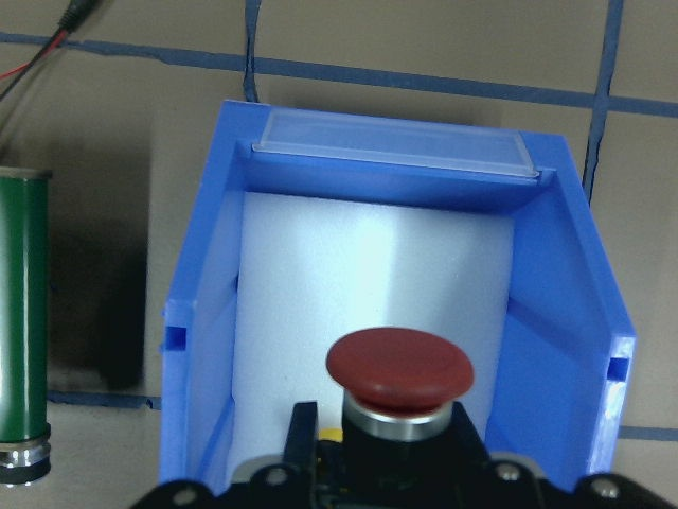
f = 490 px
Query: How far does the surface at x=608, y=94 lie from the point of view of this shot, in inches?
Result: About 13.2 inches from the camera.
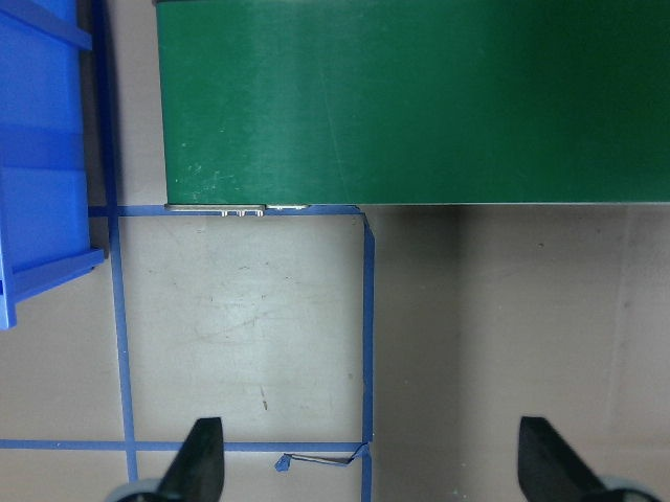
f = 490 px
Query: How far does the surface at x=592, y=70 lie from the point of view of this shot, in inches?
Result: About 14.3 inches from the camera.
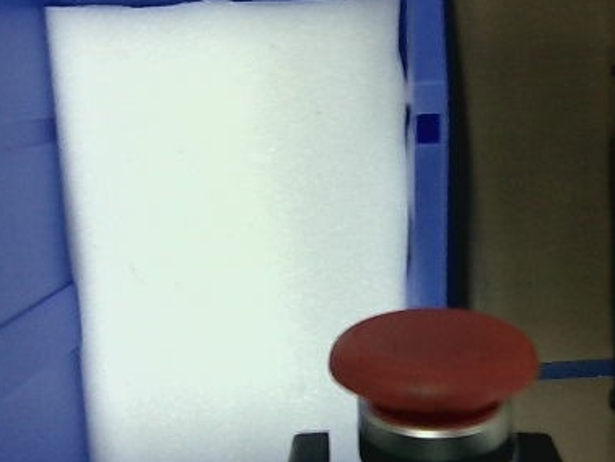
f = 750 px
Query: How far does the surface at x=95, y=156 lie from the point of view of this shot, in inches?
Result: About 15.2 inches from the camera.
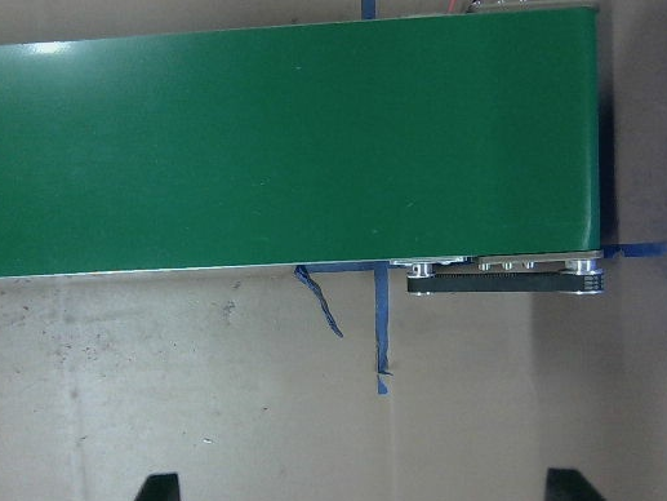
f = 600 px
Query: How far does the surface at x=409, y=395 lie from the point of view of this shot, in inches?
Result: About 18.4 inches from the camera.
